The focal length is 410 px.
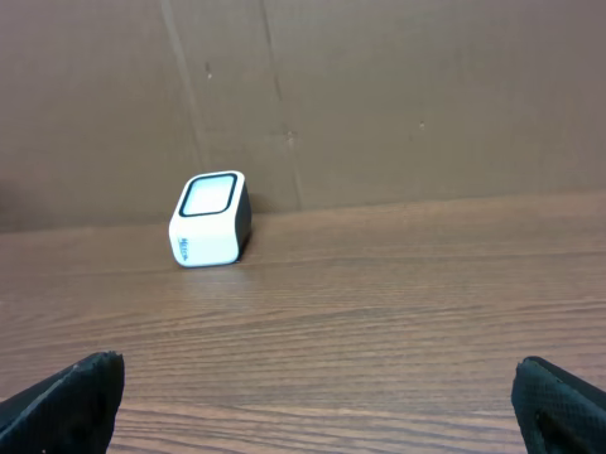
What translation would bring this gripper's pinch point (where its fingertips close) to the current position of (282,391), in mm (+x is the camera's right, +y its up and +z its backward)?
(-20, -97, -233)

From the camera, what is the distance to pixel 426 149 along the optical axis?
56.1cm

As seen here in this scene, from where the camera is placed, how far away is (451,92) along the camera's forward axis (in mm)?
519

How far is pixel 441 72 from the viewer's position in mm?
511

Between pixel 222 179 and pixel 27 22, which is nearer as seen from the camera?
pixel 222 179

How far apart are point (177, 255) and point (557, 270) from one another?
43.7 centimetres

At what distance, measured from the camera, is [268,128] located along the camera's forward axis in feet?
1.97

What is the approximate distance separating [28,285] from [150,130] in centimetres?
28.3

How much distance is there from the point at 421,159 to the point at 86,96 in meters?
0.52

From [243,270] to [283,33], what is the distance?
0.31 m

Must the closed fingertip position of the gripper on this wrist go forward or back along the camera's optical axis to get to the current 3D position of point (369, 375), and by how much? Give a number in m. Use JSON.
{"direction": "forward", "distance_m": 0.230}

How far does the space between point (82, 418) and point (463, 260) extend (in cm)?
42.1

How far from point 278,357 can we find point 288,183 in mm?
327

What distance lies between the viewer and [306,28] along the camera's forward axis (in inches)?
20.68

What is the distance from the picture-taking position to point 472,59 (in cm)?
49.6

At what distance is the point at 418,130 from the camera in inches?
21.71

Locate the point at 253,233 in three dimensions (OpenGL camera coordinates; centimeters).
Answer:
(-7.2, -1.0, -60.4)

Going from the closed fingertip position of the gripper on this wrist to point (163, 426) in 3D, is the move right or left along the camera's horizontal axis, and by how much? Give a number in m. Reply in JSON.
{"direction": "left", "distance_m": 0.111}

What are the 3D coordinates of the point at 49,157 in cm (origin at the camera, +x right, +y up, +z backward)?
(-43.5, 12.1, -71.8)

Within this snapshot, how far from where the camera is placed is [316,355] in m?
0.36

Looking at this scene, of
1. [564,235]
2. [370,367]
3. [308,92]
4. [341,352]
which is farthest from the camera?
[308,92]

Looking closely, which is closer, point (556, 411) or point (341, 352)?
point (556, 411)

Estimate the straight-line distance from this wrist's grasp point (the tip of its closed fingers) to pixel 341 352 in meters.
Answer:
0.27

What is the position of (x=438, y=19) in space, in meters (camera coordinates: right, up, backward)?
(0.164, 0.251, -0.484)

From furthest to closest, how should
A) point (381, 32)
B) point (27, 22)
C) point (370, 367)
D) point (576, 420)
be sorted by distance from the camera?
point (27, 22) > point (381, 32) > point (370, 367) > point (576, 420)

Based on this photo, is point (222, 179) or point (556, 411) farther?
point (222, 179)

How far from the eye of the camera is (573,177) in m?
0.53
